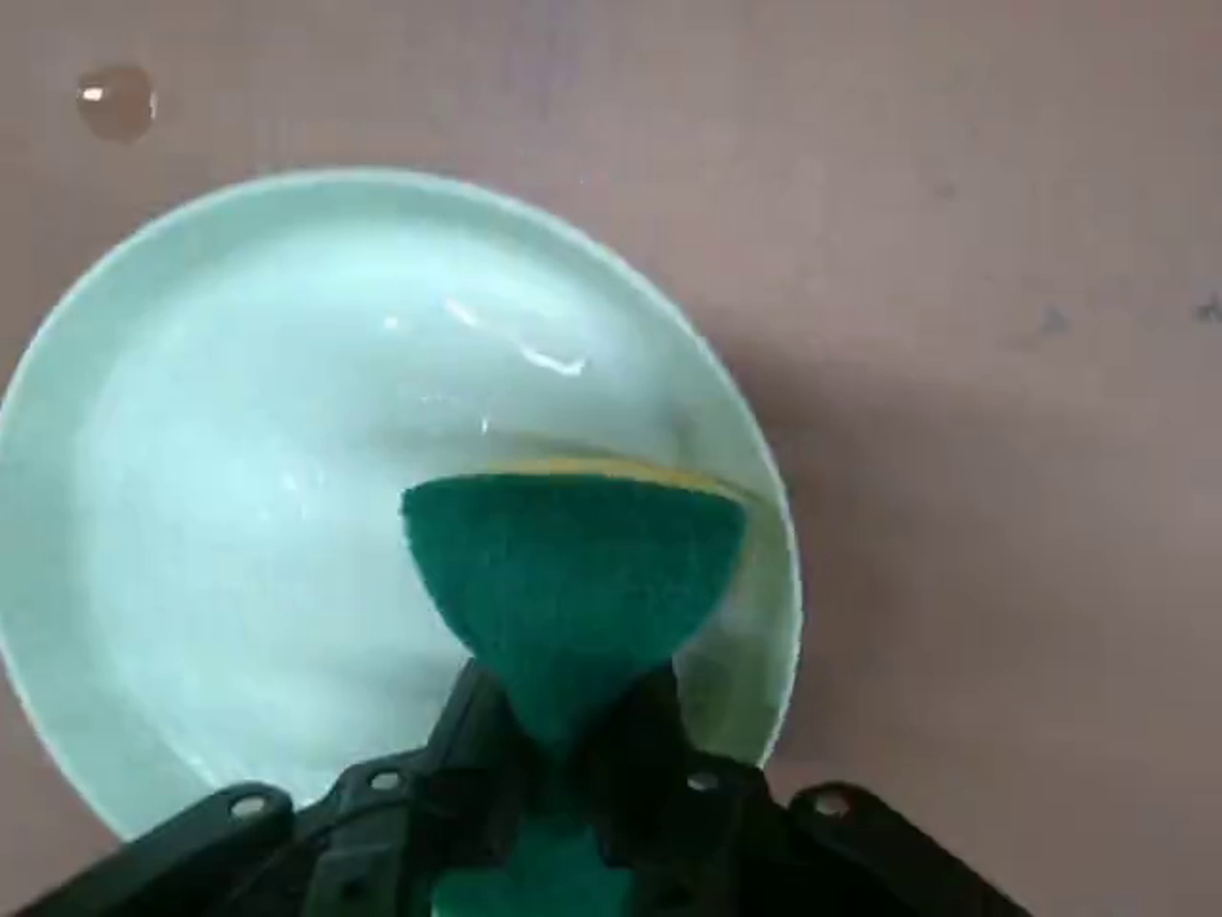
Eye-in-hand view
depth from camera for the droplet
Roughly is fine.
Answer:
About 0.16 m
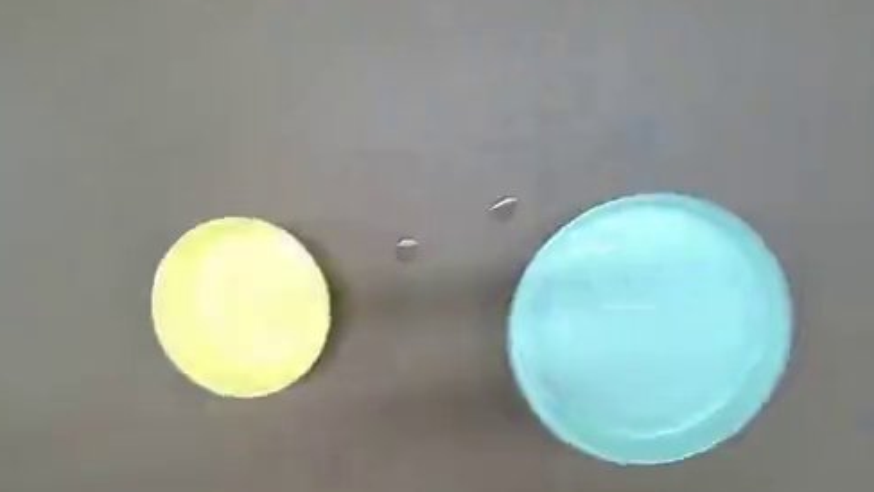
depth from camera for the mint IKEA plate
Roughly is fine.
Answer:
About 0.48 m
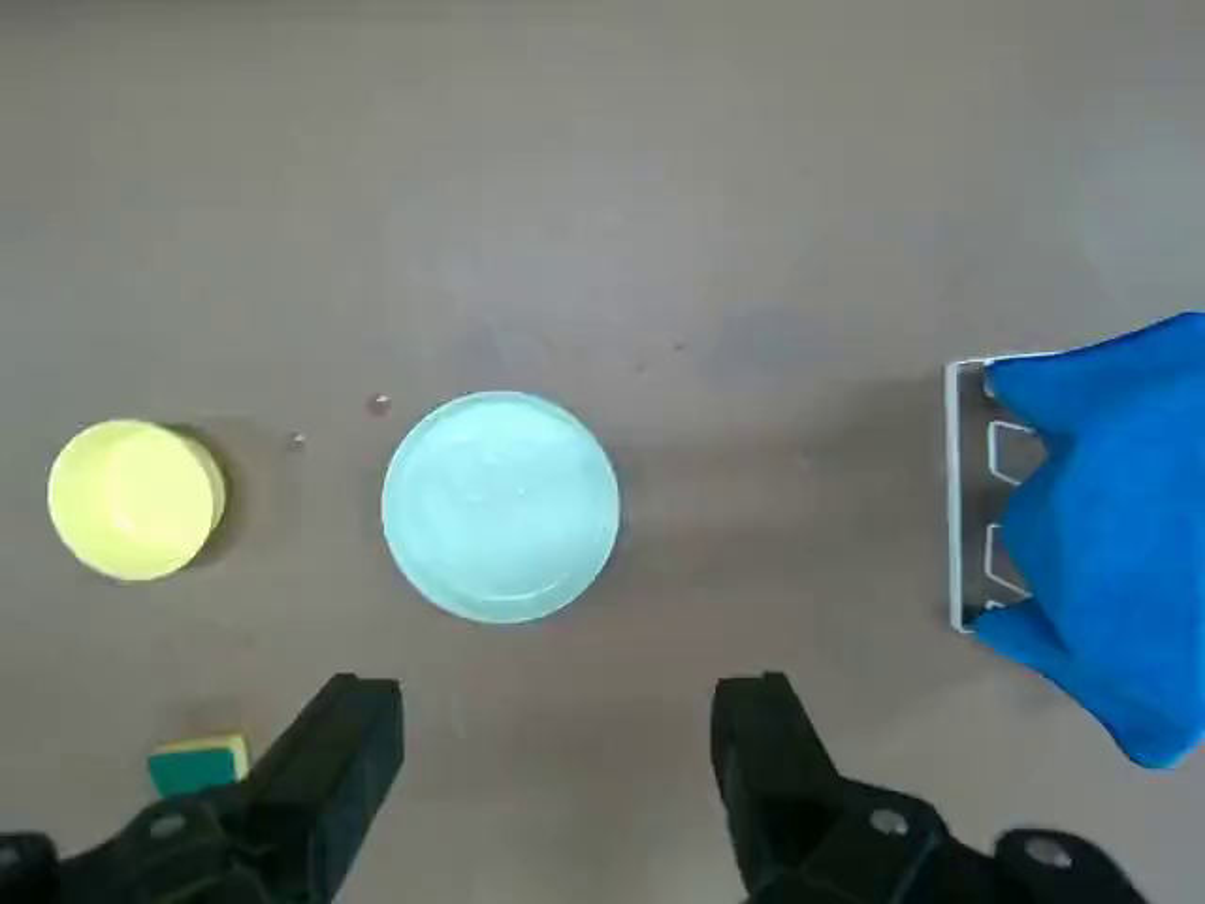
depth from camera for the yellow dish
Roughly is fine.
Answer:
About 0.57 m
